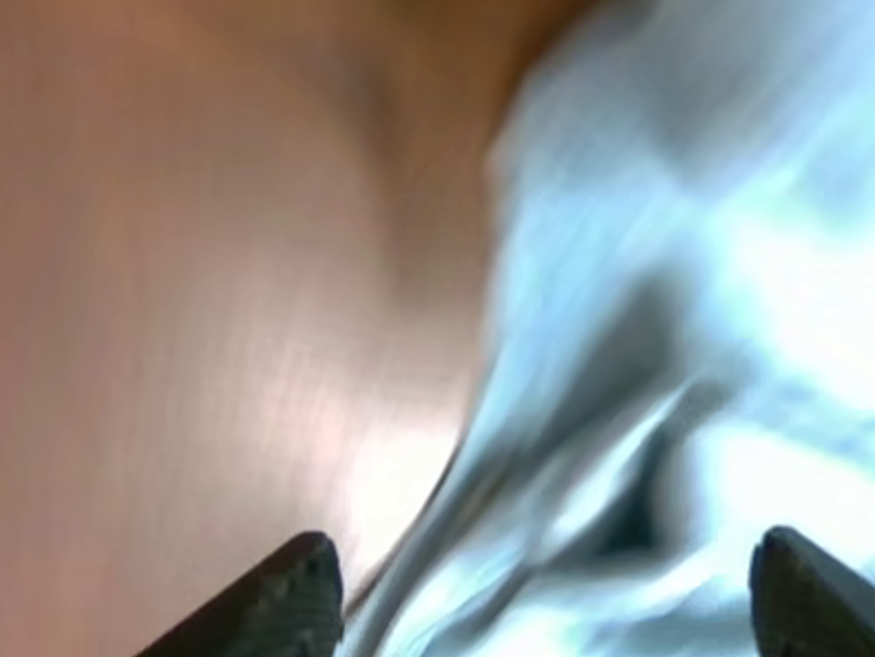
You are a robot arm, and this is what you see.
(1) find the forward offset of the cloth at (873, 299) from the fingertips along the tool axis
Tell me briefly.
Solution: Looks like 3.3 in.
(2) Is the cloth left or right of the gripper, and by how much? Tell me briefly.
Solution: Estimate: 3.0 in to the right.
